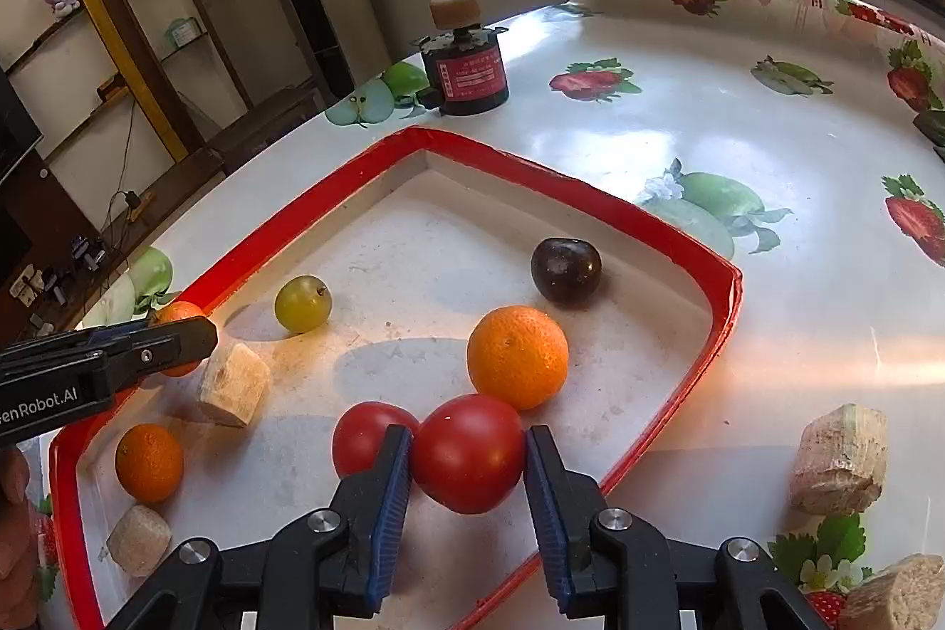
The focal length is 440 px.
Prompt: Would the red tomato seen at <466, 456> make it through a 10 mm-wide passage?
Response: no

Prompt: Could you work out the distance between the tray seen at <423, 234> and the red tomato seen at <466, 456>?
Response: About 143 mm, straight-line.

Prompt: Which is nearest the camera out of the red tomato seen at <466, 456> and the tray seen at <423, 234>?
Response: I'd say the red tomato.

